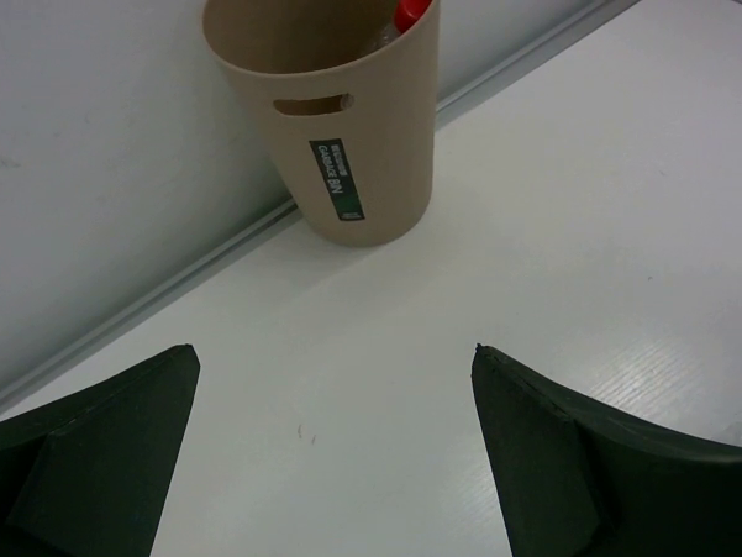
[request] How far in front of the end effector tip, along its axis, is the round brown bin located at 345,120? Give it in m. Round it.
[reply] about 0.26 m
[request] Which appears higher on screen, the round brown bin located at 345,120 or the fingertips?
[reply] the round brown bin located at 345,120
